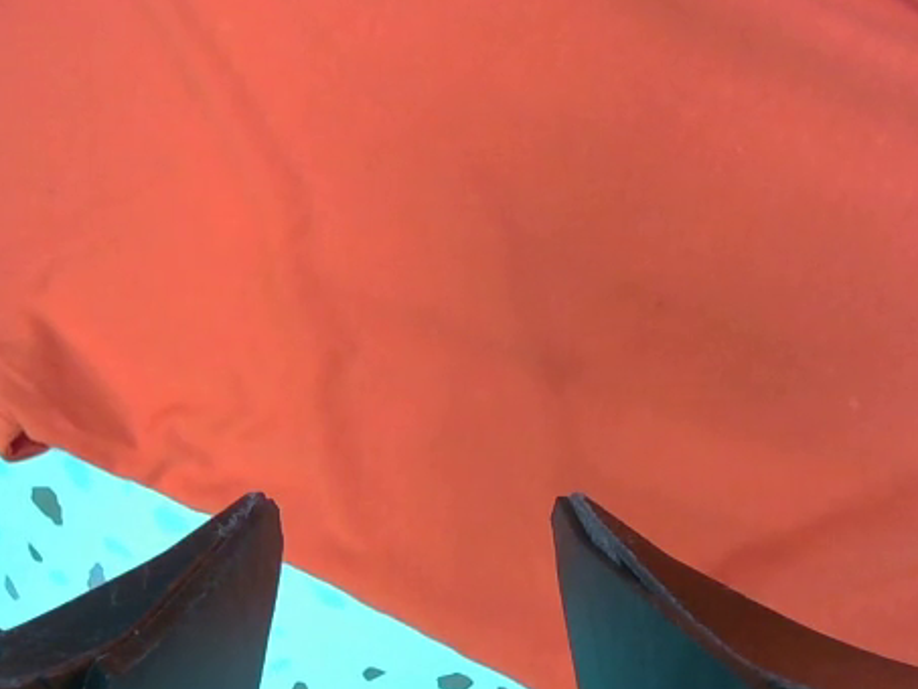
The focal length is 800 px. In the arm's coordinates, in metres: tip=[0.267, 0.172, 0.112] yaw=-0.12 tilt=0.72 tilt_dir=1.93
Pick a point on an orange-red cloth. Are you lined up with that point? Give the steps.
Orange-red cloth: pixel (412, 225)
Spot straight below the gripper: (542, 394)
Error right in the picture ≈ -0.041 m
Error up in the picture ≈ 0.048 m
Picture right, in the arm's axes = (cos(yaw), sin(yaw)) = (cos(-0.12), sin(-0.12)) = (0.993, -0.120)
Picture up, in the arm's axes = (-sin(yaw), cos(yaw)) = (0.120, 0.993)
Move = error right * picture right + error up * picture up = -0.041 * (0.993, -0.120) + 0.048 * (0.120, 0.993) = (-0.035, 0.053) m
New position = tip + move = (0.267, 0.172) + (-0.035, 0.053) = (0.232, 0.225) m
Length of the move = sqrt((-0.035)^2 + 0.053^2) = 0.064 m
Lined up (within 0.02 m)? 0.064 >= 0.02, so no
